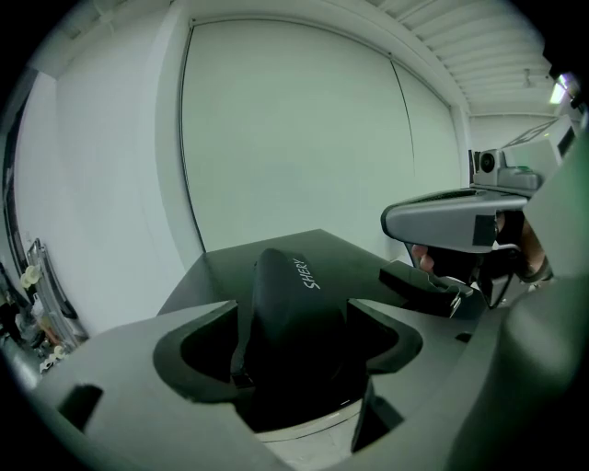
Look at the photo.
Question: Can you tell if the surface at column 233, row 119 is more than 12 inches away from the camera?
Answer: Yes.

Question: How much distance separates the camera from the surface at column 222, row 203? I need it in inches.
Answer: Approximately 26.4 inches.

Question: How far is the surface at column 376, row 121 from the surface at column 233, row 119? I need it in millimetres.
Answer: Approximately 968 millimetres.

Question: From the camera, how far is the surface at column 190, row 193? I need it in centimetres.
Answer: Approximately 60.5 centimetres.

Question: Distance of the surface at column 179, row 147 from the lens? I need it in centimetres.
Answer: Approximately 50.8 centimetres.

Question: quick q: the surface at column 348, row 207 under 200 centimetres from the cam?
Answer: Yes.

